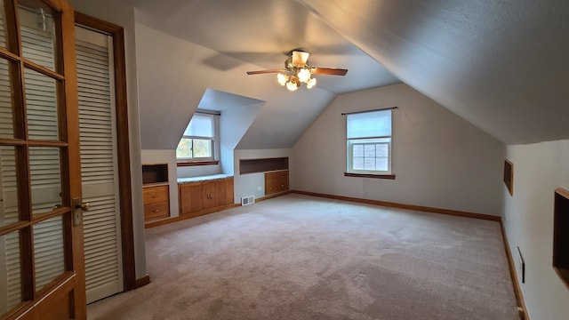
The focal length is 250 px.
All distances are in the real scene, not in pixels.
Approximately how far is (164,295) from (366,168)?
441 centimetres

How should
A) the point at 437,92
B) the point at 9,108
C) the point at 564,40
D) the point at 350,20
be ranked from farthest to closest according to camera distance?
the point at 437,92 > the point at 350,20 > the point at 9,108 > the point at 564,40

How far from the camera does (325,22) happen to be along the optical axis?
230 centimetres

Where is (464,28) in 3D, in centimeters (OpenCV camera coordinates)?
(51, -37, 71)

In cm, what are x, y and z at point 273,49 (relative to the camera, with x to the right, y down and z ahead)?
(-14, -137, 311)

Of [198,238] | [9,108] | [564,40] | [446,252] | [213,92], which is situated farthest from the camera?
[213,92]

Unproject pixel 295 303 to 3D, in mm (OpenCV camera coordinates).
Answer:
(88, 1143, 2002)

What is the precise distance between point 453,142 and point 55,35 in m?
5.08

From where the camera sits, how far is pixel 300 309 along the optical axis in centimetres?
193

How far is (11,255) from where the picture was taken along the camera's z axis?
100 cm

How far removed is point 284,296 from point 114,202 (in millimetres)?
1627

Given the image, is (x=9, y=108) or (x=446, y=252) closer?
(x=9, y=108)

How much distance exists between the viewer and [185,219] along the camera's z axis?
4.39 m

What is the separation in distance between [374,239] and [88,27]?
3.68 m

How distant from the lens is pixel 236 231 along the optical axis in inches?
146

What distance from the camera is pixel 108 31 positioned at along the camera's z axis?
2047 mm

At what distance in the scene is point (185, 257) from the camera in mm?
2857

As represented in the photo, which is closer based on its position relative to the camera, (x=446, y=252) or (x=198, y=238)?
(x=446, y=252)

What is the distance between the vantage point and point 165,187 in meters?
4.14

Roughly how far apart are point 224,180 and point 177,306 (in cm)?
320

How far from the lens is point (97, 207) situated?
2.03m

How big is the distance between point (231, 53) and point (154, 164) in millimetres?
2221

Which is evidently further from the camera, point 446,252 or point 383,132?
point 383,132
